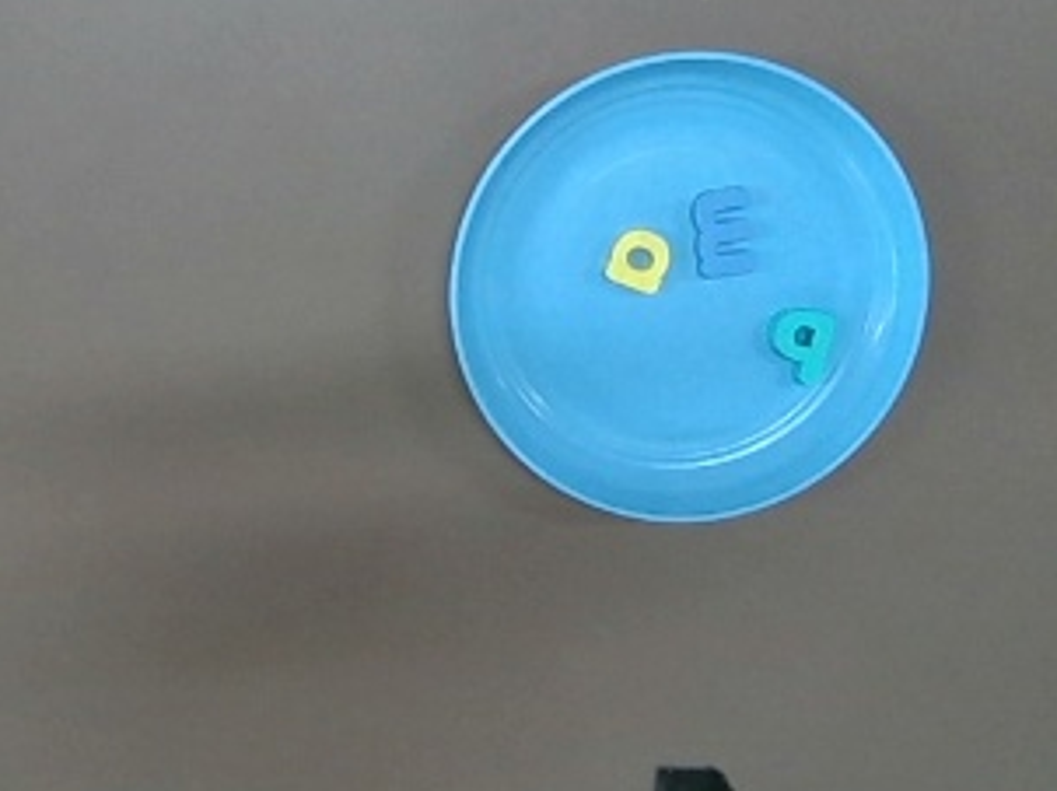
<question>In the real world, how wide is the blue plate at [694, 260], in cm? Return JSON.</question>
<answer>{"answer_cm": 19.4}</answer>
